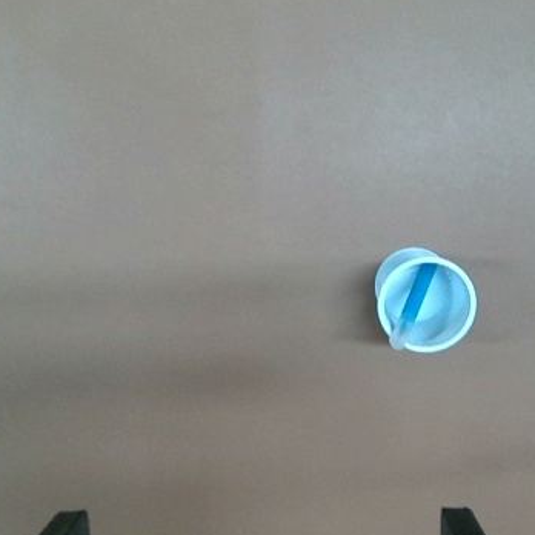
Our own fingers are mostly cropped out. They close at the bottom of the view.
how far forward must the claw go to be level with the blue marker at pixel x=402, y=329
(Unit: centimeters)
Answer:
around 41.9 cm
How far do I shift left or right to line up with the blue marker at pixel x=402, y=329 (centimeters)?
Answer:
11.0 cm right
